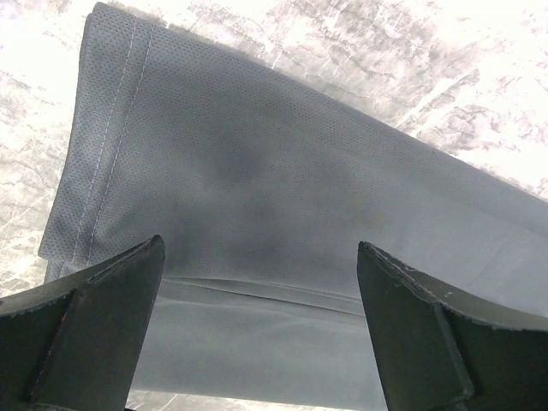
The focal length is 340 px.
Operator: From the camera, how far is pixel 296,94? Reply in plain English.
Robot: The distance between the camera and pixel 296,94 comes out to 158 mm.
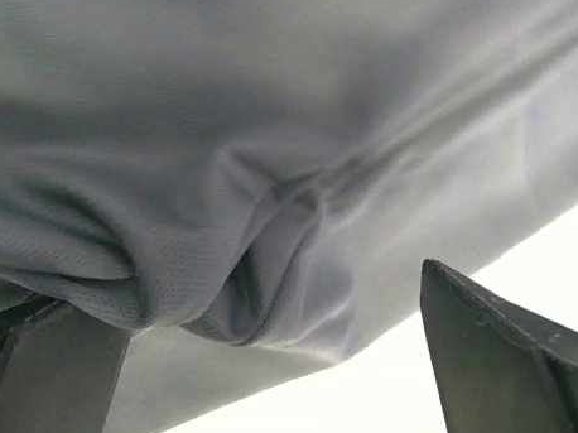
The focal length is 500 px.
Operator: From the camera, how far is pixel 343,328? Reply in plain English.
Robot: The distance between the camera and pixel 343,328 comes out to 199 mm.
